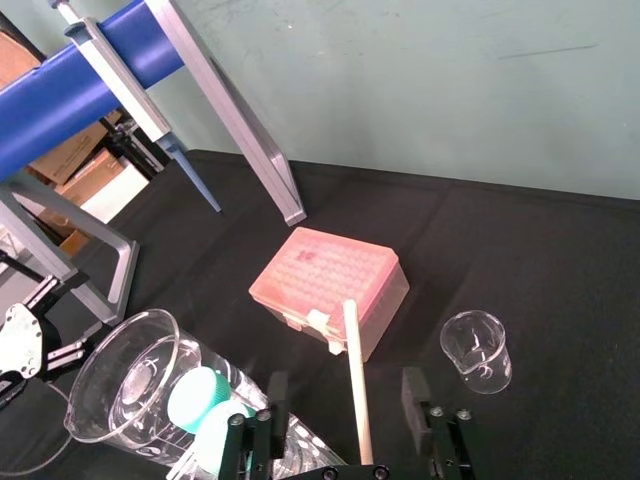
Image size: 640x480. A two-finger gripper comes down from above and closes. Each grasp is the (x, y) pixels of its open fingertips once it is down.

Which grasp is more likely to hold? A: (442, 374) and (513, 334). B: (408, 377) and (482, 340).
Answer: A

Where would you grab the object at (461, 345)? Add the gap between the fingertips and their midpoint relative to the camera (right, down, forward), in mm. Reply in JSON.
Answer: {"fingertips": [[436, 369], [525, 343]], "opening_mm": 61, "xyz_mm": [105, 75, 264]}

